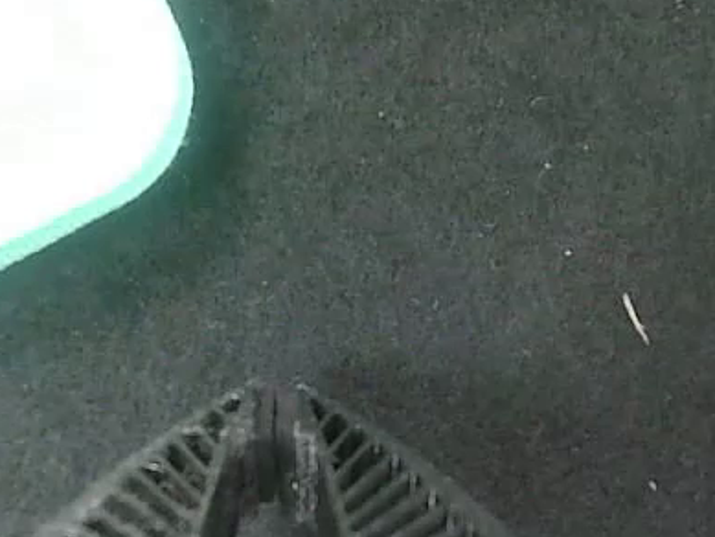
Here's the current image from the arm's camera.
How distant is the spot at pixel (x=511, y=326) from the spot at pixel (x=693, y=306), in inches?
1.3 in.
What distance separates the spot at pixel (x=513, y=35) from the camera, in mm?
151 mm.
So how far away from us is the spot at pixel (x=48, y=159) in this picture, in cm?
14.1 cm.
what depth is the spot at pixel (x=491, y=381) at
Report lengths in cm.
14.2 cm.
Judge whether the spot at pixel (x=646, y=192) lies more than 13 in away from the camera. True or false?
False.
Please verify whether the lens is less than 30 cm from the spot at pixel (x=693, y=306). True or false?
True.
